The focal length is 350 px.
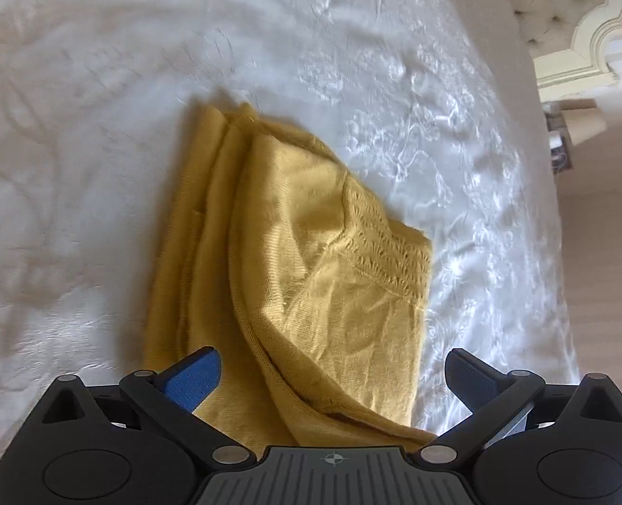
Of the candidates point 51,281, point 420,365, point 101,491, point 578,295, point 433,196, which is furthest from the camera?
point 578,295

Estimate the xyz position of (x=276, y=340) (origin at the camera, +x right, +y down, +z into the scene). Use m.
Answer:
(-0.017, 0.043, 0.171)

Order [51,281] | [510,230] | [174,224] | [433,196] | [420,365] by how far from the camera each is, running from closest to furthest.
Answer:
1. [51,281]
2. [174,224]
3. [420,365]
4. [433,196]
5. [510,230]

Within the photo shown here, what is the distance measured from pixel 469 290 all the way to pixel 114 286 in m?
0.392

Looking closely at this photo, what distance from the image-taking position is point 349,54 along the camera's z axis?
0.967 ft

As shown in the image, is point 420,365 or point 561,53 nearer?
point 420,365

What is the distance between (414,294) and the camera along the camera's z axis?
30.4 cm

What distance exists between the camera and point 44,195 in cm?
11.9

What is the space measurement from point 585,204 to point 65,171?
2.263 metres

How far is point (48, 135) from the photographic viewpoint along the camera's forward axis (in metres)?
0.120

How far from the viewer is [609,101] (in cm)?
115.5

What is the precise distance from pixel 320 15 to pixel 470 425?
1.085 feet

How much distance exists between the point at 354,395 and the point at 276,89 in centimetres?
22.1

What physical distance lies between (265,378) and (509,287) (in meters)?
0.521

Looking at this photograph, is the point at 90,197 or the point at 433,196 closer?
the point at 90,197

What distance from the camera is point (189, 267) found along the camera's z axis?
16.9 cm

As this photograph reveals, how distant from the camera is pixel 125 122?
0.489ft

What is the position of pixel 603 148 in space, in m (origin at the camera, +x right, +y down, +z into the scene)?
(1.580, -0.607, 1.374)

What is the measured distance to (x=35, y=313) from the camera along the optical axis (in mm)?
111

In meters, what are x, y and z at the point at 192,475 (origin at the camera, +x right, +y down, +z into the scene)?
(-0.023, 0.040, 0.053)

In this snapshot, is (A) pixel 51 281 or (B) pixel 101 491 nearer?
(B) pixel 101 491

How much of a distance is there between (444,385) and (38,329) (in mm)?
357

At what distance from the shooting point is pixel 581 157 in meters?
1.489
